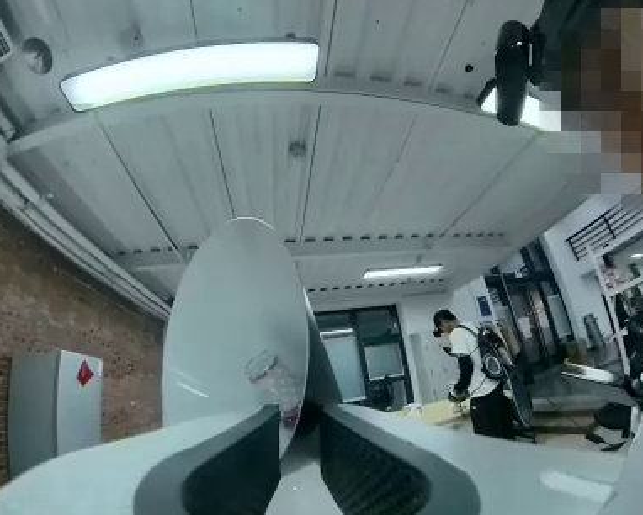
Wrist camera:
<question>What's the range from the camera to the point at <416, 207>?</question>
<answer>roughly 9.1 ft</answer>
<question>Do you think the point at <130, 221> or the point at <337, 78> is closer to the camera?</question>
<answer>the point at <337, 78></answer>
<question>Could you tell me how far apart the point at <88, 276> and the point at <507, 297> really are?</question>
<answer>roughly 27.0 ft</answer>
